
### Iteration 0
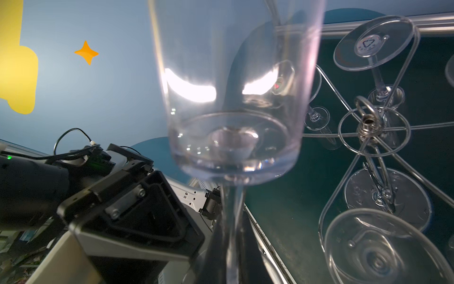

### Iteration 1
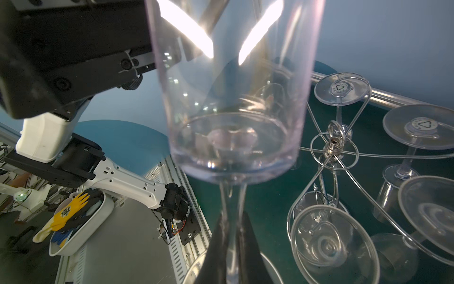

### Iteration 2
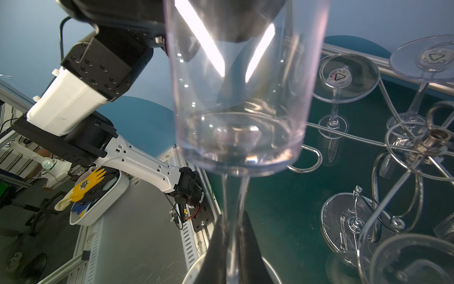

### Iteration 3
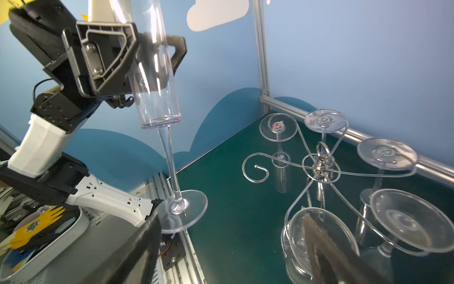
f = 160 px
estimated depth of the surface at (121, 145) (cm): 68
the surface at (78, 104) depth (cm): 23
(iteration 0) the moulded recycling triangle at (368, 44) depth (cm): 20
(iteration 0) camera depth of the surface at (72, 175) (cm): 17
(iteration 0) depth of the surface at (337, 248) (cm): 13
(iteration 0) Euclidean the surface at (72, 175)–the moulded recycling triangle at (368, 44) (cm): 36
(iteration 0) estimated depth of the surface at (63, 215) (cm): 11
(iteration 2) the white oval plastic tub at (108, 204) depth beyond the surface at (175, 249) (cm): 20
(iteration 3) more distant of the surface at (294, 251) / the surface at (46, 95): surface at (46, 95)
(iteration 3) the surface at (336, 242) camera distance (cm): 7
